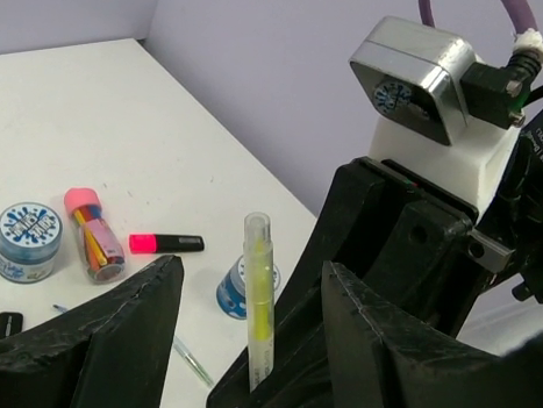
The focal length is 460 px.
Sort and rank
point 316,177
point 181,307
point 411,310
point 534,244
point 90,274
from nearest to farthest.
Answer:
point 411,310 < point 534,244 < point 90,274 < point 181,307 < point 316,177

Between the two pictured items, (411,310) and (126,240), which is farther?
(126,240)

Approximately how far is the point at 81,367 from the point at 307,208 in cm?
81.1

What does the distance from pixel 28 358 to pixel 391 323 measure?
0.065 meters

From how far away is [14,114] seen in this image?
0.661m

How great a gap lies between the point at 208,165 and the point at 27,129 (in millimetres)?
280

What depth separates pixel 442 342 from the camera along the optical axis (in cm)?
8.0

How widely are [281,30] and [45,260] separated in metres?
0.524

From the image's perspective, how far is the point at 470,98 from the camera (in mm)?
165

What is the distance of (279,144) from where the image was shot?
2.822ft

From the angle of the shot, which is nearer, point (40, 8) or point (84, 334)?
point (84, 334)

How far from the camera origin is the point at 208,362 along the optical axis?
0.550 meters

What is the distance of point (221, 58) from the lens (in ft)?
2.847

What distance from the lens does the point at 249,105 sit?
2.849 ft

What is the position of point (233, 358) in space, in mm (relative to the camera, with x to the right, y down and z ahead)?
(-48, 195, 568)

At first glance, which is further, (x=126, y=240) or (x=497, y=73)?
(x=126, y=240)

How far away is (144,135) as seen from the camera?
0.757 m

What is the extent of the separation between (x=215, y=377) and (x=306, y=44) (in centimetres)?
53.3

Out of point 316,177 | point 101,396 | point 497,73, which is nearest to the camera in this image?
point 101,396

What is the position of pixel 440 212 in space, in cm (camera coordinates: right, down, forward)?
(6.4, 0.3, 17.5)

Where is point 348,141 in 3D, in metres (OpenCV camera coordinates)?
(0.129, -0.106, 0.777)

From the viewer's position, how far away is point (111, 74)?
820 mm

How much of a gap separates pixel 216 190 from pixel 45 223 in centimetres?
30.5
